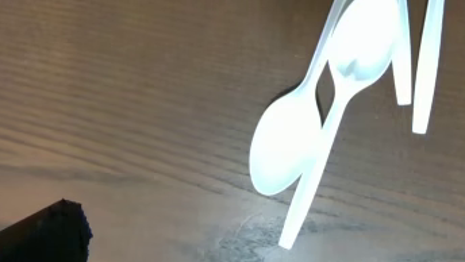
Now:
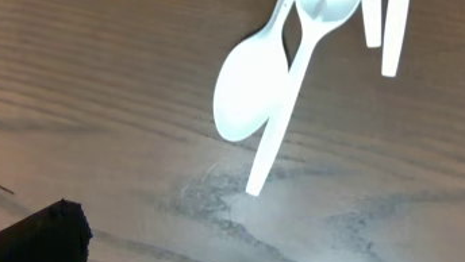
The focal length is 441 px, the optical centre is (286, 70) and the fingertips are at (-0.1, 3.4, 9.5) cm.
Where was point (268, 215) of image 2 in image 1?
out of view
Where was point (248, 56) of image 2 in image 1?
[283, 112]
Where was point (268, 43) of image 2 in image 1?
[302, 100]
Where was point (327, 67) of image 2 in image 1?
[359, 123]
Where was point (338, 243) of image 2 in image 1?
out of view
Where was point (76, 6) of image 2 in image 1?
[124, 63]
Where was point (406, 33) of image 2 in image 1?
[435, 91]
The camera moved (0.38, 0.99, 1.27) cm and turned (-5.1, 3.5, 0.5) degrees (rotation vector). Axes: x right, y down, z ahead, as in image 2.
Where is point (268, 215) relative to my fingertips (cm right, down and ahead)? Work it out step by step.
In image 1: out of view, so can't triangulate
Depth by eye: about 26.7 cm
Right of the camera = (x - centre x) * depth / focal length = (268 - 286) * 26.7 / 441 = -1.1 cm
Down from the camera = (y - centre y) * depth / focal length = (215 - 70) * 26.7 / 441 = 8.8 cm
From the fingertips = (right, down, depth) - fingertips = (-1.1, 8.8, 26.7) - (-0.1, 3.4, 9.5) = (-1.0, 5.4, 17.2) cm
Would closing now pinch that exact spot? no
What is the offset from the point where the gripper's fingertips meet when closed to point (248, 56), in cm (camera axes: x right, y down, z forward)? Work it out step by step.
In image 1: (283, 112)
Lens distortion: small
With the camera's turn undone = (283, 112) rotated by (5.1, -3.5, -0.5) degrees = (256, 73)
Shift in y = 73 - 56 = 17 px
Pixels from centre = 73 - 70 = 3 px
Depth = (focal length * move down - pixels from centre * move ahead) / shift = (441 * 0.99 - 3 * 1.27) / 17 = (436.59 - 3.81) / 17 = 432.78 / 17 = 25.5 cm
Right of the camera = (x - centre x) * depth / focal length = (248 - 286) * 25.5 / 441 = -2.2 cm
Down from the camera = (y - centre y) * depth / focal length = (56 - 70) * 25.5 / 441 = -0.8 cm
From the fingertips = (right, down, depth) - fingertips = (-2.2, -0.8, 25.5) - (-0.1, 3.4, 9.5) = (-2.1, -4.2, 16.0) cm
Would closing now pinch that exact spot? no
